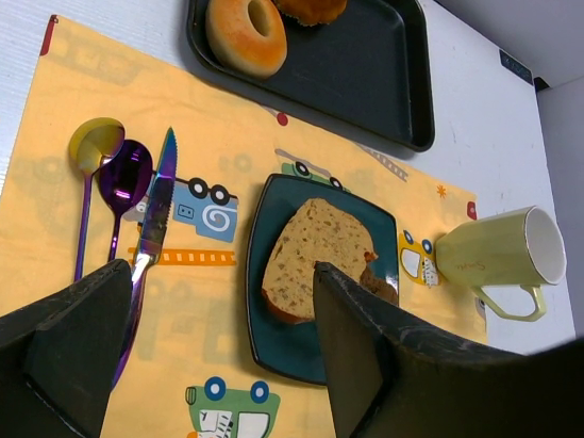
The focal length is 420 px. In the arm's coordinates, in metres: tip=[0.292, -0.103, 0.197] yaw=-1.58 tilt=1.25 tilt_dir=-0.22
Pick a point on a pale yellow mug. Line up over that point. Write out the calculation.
Pale yellow mug: at (510, 248)
Spot straight below the gripper: (93, 310)
Gap right in the image ≈ 0.378 m
Gap up in the image ≈ 0.073 m
Image right, in the arm's axes = (cos(yaw), sin(yaw)) = (cos(-1.58), sin(-1.58)) = (-0.009, -1.000)
Image up, in the arm's axes = (-sin(yaw), cos(yaw)) = (1.000, -0.009)
Move = gap right * image right + gap up * image up = 0.378 * (-0.009, -1.000) + 0.073 * (1.000, -0.009) = (0.070, -0.379) m
New position = tip + move = (0.292, -0.103) + (0.070, -0.379) = (0.362, -0.482) m
Length of the move = sqrt(0.070^2 + (-0.379)^2) = 0.385 m
Lined up before the move (within 0.02 m)? 0.385 >= 0.02, so no
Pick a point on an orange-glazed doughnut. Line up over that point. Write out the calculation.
Orange-glazed doughnut: at (245, 27)
Spot straight below the gripper: (93, 310)
Gap right in the image ≈ 0.095 m
Gap up in the image ≈ 0.252 m
Image right, in the arm's axes = (cos(yaw), sin(yaw)) = (cos(-1.58), sin(-1.58)) = (-0.009, -1.000)
Image up, in the arm's axes = (-sin(yaw), cos(yaw)) = (1.000, -0.009)
Move = gap right * image right + gap up * image up = 0.095 * (-0.009, -1.000) + 0.252 * (1.000, -0.009) = (0.251, -0.097) m
New position = tip + move = (0.292, -0.103) + (0.251, -0.097) = (0.543, -0.200) m
Length of the move = sqrt(0.251^2 + (-0.097)^2) = 0.269 m
Lined up before the move (within 0.02 m)? 0.269 >= 0.02, so no
